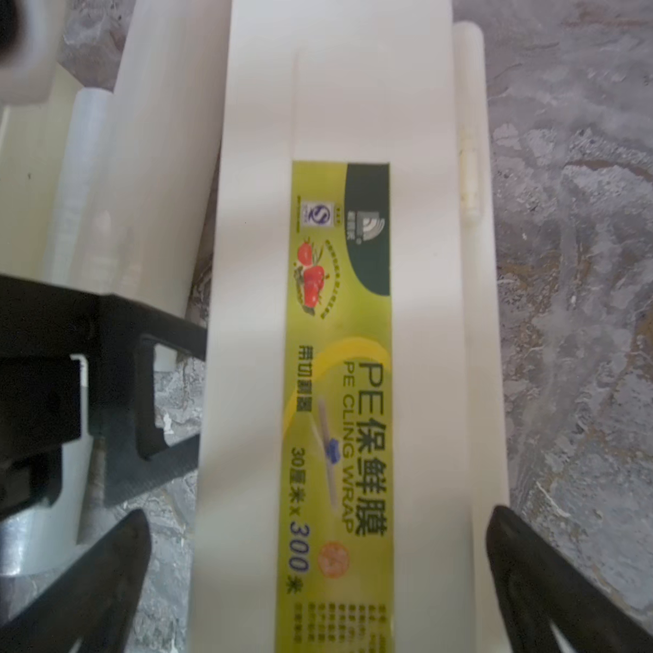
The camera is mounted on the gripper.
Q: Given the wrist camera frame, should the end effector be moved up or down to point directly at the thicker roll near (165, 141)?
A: Up
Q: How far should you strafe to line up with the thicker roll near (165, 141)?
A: Left: 0.094 m
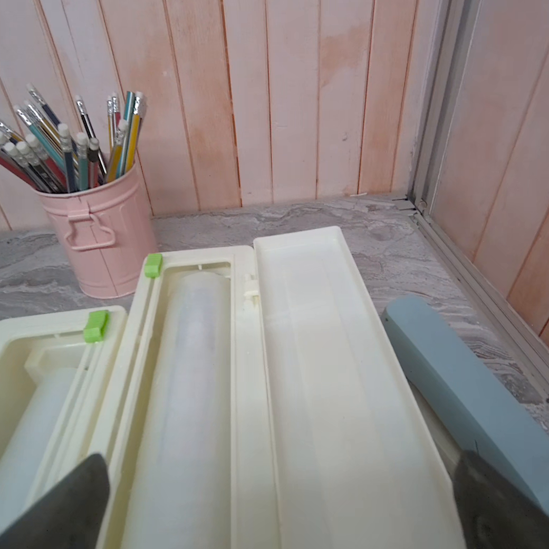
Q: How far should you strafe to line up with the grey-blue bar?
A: Right: 0.121 m
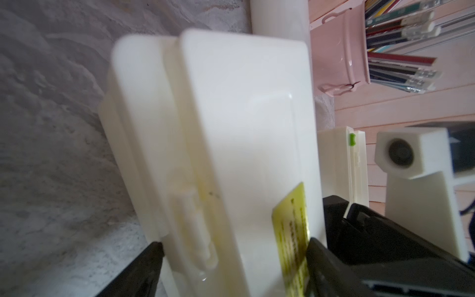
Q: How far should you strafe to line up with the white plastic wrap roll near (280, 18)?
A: Right: 0.054 m
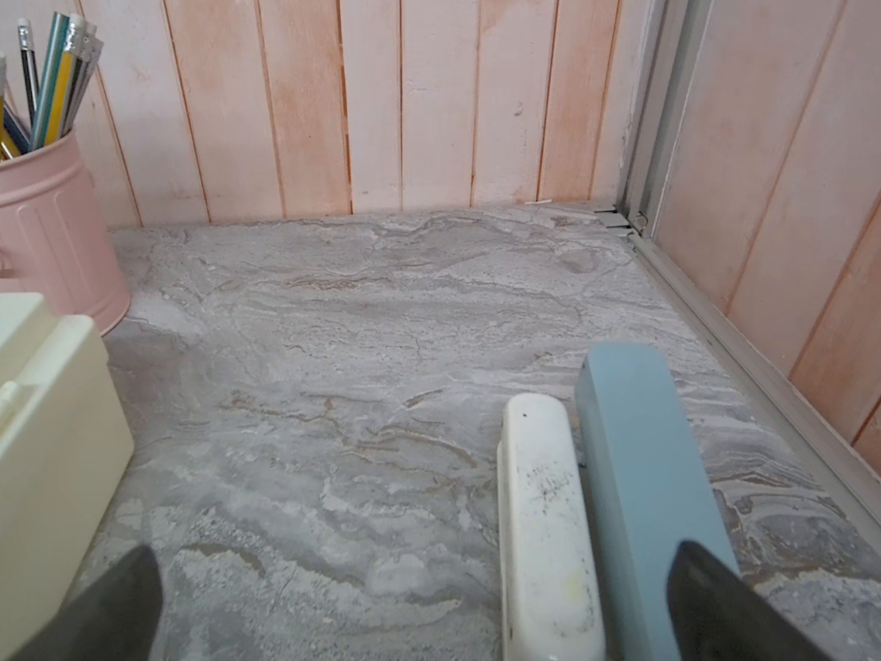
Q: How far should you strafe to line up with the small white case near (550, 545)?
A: Right: 0.046 m
